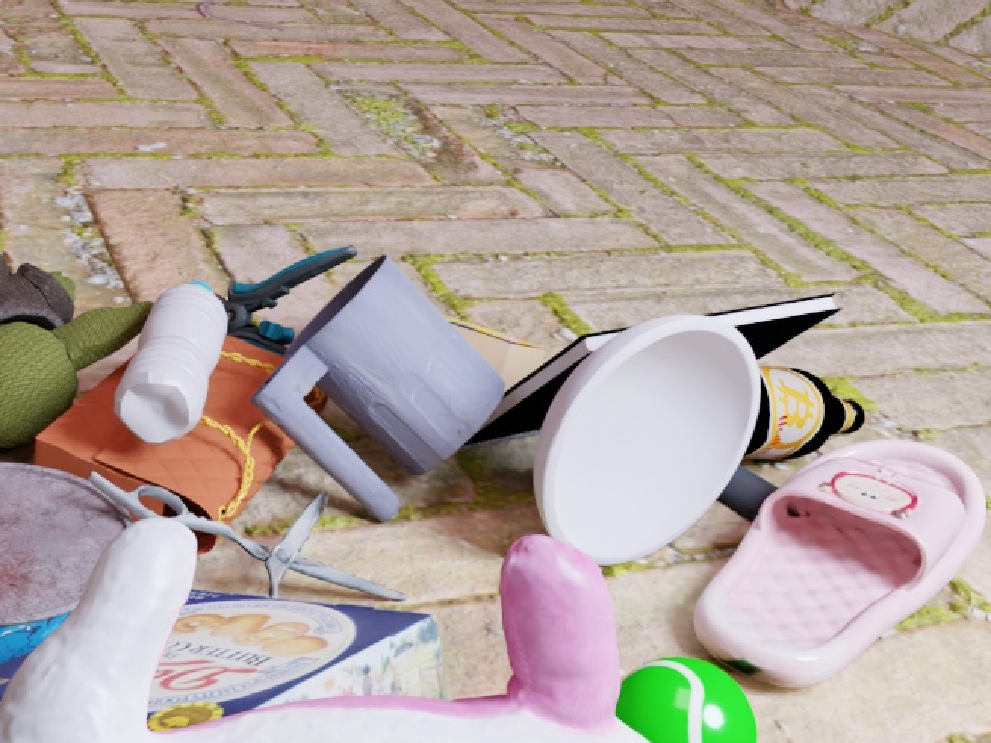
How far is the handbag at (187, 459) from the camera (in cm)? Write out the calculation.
Endpoints: (34, 441), (293, 441)
Actual size ~ 14.7 cm
Apparent size = 293 - 34 = 259 px
Focal length ~ 1390 px
Depth = focal length * actual size / apparent size = 1390 * 14.7 / 259 = 78.9 cm
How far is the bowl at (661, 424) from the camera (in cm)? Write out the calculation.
Endpoints: (643, 322), (643, 557)
Actual size ~ 12.8 cm
Apparent size = 557 - 322 = 235 px
Depth = focal length * actual size / apparent size = 1390 * 12.8 / 235 = 75.7 cm
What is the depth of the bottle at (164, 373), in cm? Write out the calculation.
Endpoints: (199, 281), (146, 443)
Actual size ~ 9.2 cm
Apparent size = sqrt((199 - 146)**2 + (443 - 281)**2) = 170 px
Depth = focal length * actual size / apparent size = 1390 * 9.2 / 170 = 75.2 cm
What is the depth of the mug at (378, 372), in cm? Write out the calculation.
Endpoints: (311, 458), (448, 320)
Actual size ~ 11.1 cm
Apparent size = sqrt((448 - 311)**2 + (458 - 320)**2) = 194 px
Depth = focal length * actual size / apparent size = 1390 * 11.1 / 194 = 79.5 cm
